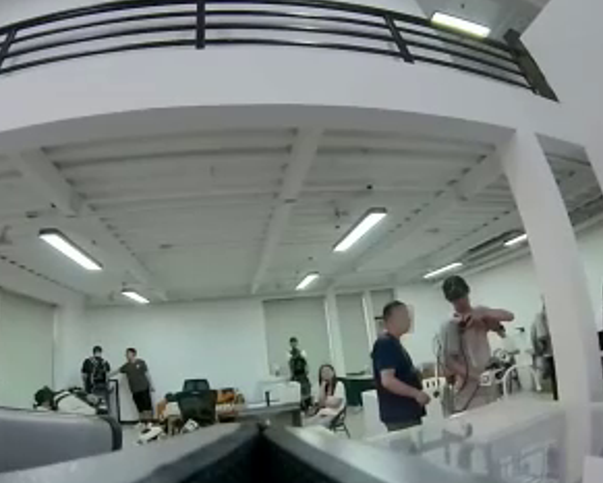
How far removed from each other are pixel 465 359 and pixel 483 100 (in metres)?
1.847

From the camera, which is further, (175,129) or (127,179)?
(127,179)

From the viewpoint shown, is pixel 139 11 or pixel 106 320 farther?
pixel 106 320

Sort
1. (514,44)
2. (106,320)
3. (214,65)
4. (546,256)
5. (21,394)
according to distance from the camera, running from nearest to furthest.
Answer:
(214,65) → (546,256) → (514,44) → (21,394) → (106,320)

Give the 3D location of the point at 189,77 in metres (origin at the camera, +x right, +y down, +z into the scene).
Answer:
(-0.585, -0.907, 1.557)

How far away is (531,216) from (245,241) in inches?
123.97

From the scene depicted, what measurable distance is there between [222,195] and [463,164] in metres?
2.380

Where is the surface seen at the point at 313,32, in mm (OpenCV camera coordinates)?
(126, -1572, 2171)

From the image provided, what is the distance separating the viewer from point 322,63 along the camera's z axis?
1.791 m

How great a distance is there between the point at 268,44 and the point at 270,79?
573 millimetres

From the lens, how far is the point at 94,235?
303.4 cm

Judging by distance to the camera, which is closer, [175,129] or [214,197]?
[175,129]

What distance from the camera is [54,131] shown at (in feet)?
4.521

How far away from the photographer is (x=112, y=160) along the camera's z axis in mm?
2073

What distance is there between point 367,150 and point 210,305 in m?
4.214

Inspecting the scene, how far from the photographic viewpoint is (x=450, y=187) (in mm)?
3391

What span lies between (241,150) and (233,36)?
0.822 metres

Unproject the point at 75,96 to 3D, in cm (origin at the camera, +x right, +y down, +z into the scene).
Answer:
(-119.3, -82.6, 138.1)

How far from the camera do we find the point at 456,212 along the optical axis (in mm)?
4168

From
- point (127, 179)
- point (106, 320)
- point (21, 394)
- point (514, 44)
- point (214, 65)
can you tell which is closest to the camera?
point (214, 65)

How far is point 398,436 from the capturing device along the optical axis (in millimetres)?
548

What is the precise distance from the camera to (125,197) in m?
2.586

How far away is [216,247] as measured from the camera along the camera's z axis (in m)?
4.147
